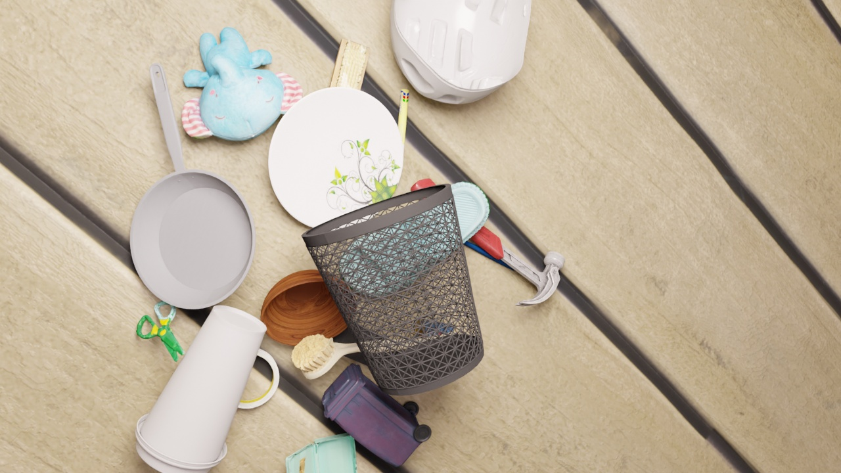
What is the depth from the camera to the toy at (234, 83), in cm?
89.9
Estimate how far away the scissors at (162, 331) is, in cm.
87.5
